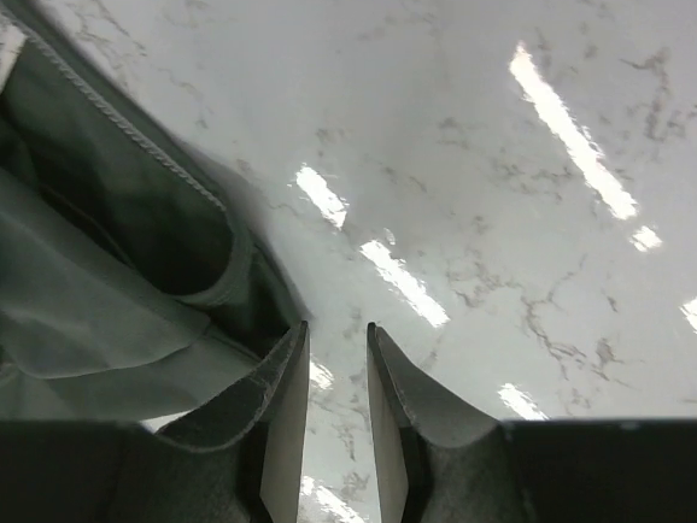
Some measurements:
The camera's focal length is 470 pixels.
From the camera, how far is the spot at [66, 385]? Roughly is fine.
22 cm
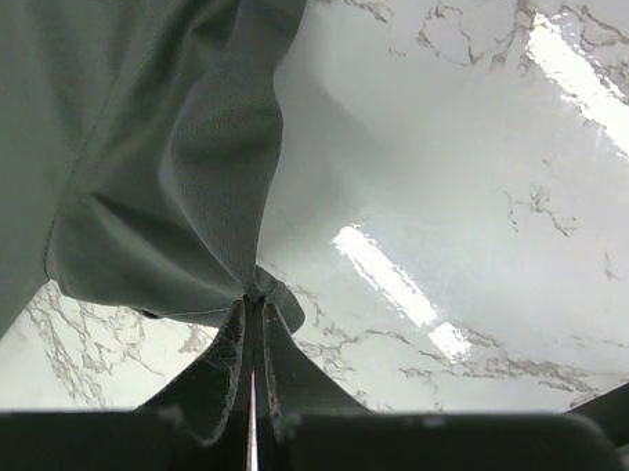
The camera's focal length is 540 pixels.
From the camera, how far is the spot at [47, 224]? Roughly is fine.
23 cm
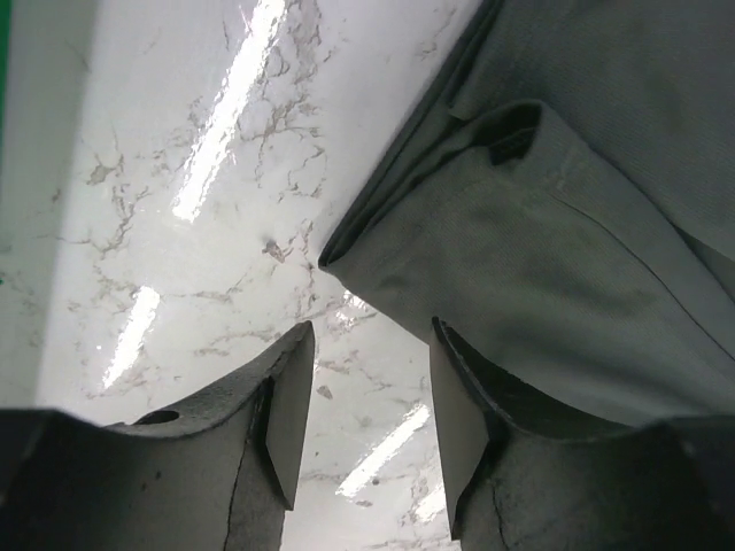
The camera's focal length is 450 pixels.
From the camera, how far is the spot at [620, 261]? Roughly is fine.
19 cm
